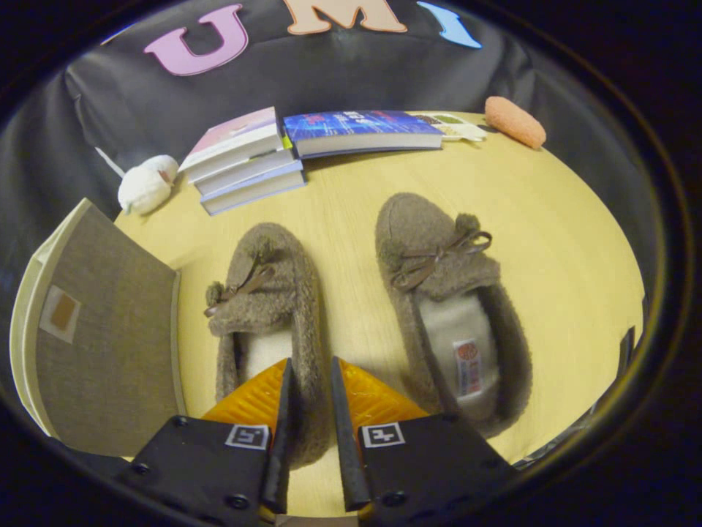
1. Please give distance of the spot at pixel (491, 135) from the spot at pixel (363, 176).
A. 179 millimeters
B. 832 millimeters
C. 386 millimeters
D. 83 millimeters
C. 386 millimeters
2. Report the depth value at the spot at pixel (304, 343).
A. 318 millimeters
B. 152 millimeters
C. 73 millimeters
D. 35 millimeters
B. 152 millimeters
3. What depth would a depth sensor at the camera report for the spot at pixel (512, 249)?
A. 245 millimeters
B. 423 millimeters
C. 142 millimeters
A. 245 millimeters
